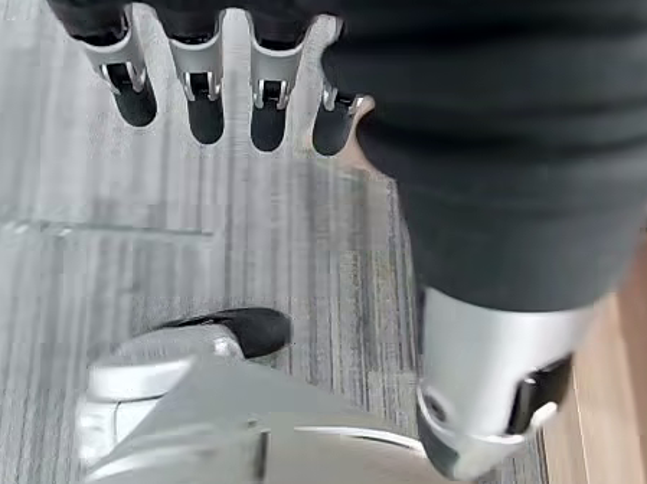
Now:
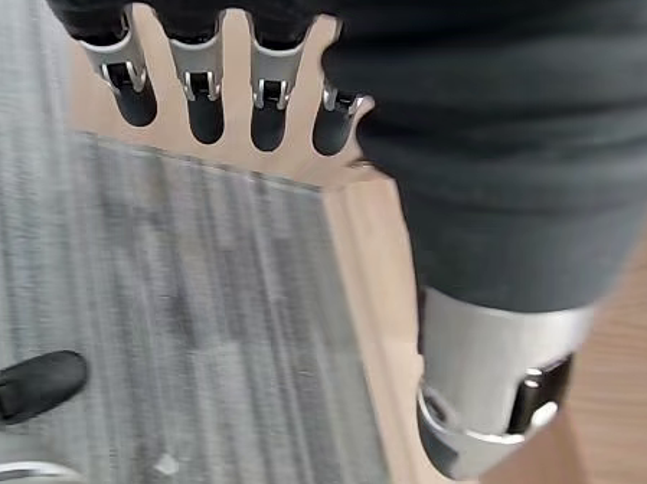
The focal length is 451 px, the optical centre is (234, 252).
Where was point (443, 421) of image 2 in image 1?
on the gripper
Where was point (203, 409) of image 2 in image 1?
hidden
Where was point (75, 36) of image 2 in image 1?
on the gripper
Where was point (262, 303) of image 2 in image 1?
hidden
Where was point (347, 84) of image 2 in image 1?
on the gripper
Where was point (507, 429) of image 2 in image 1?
on the gripper
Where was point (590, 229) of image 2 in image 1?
on the gripper
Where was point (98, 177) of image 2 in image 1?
[310, 194]
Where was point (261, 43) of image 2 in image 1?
on the gripper
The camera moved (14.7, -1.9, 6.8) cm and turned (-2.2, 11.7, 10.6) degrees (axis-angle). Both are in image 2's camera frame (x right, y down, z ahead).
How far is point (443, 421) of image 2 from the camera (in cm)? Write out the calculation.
Match in image 1: it moves with the camera, so can't triangulate
Depth ≈ 8.6 cm
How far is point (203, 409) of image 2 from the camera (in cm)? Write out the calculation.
Match in image 1: hidden, so can't triangulate
Depth ≈ 62.3 cm
